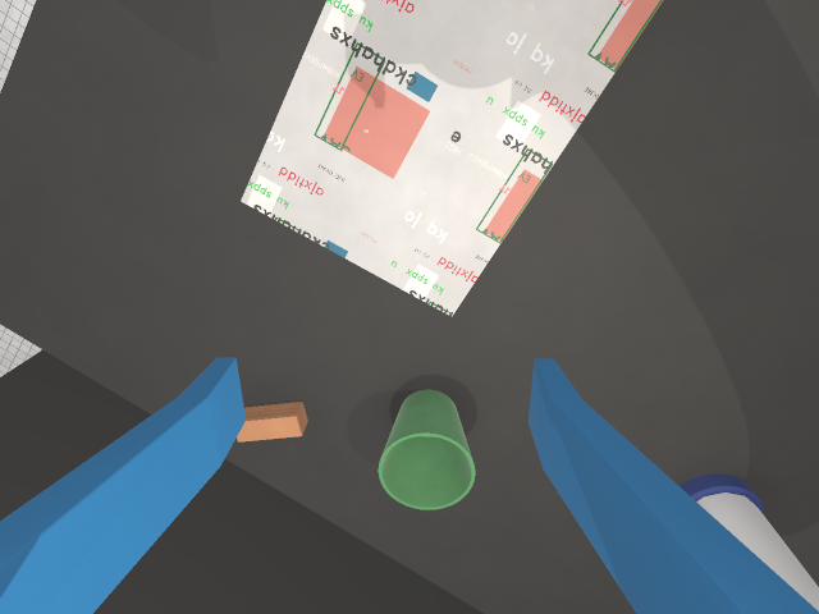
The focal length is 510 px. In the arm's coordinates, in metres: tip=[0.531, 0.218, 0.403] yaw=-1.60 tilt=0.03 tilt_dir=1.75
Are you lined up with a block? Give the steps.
Block: at (273, 421)
Spot straight below the gripper: (421, 187)
Error right in the picture ≈ -0.141 m
Error up in the picture ≈ -0.219 m
Picture right, in the arm's axes = (cos(yaw), sin(yaw)) = (cos(-1.60), sin(-1.60)) = (-0.029, -1.000)
Picture up, in the arm's axes = (-sin(yaw), cos(yaw)) = (1.000, -0.029)
Move = error right × picture right + error up × picture up = -0.141 × (-0.029, -1.000) + (-0.219) × (1.000, -0.029) = (-0.215, 0.147) m
Goal = tip + move = (0.531, 0.218) + (-0.215, 0.147) = (0.316, 0.365) m
Distance to move = √((-0.215)² + 0.147²) = 0.260 m
Lined up (within 0.02 m)? 0.260 ≥ 0.02, so no
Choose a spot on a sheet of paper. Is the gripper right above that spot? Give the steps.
Sheet of paper: at (434, 127)
Spot straight below the gripper: (421, 187)
Error right in the picture ≈ 0.010 m
Error up in the picture ≈ 0.046 m
Picture right, in the arm's axes = (cos(yaw), sin(yaw)) = (cos(-1.60), sin(-1.60)) = (-0.029, -1.000)
Picture up, in the arm's axes = (-sin(yaw), cos(yaw)) = (1.000, -0.029)
Move = error right × picture right + error up × picture up = 0.010 × (-0.029, -1.000) + 0.046 × (1.000, -0.029) = (0.046, -0.011) m
Goal = tip + move = (0.531, 0.218) + (0.046, -0.011) = (0.577, 0.207) m
Distance to move = √(0.046² + (-0.011)²) = 0.047 m
Lined up (within 0.02 m)? 0.047 ≥ 0.02, so no
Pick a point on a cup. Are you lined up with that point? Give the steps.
Cup: at (426, 458)
Spot straight below the gripper: (421, 187)
Error right in the picture ≈ 0.007 m
Error up in the picture ≈ -0.254 m
Picture right, in the arm's axes = (cos(yaw), sin(yaw)) = (cos(-1.60), sin(-1.60)) = (-0.029, -1.000)
Picture up, in the arm's axes = (-sin(yaw), cos(yaw)) = (1.000, -0.029)
Move = error right × picture right + error up × picture up = 0.007 × (-0.029, -1.000) + (-0.254) × (1.000, -0.029) = (-0.254, 0.000) m
Goal = tip + move = (0.531, 0.218) + (-0.254, 0.000) = (0.277, 0.218) m
Distance to move = √((-0.254)² + 0.000²) = 0.254 m
Lined up (within 0.02 m)? 0.254 ≥ 0.02, so no
